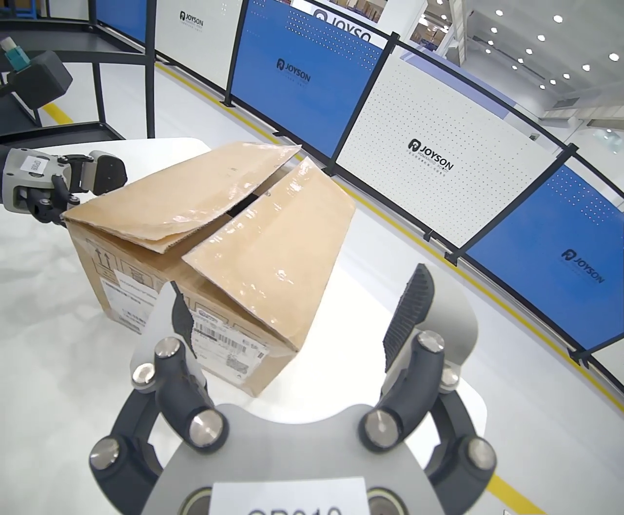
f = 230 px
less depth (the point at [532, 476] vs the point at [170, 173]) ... The point at [170, 173].
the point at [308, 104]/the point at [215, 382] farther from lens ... The point at [308, 104].
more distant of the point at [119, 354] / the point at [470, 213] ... The point at [470, 213].
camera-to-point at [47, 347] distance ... 259mm.
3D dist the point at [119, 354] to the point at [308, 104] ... 2450mm.
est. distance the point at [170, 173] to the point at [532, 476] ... 1898mm.
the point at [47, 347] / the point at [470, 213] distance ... 2505mm.
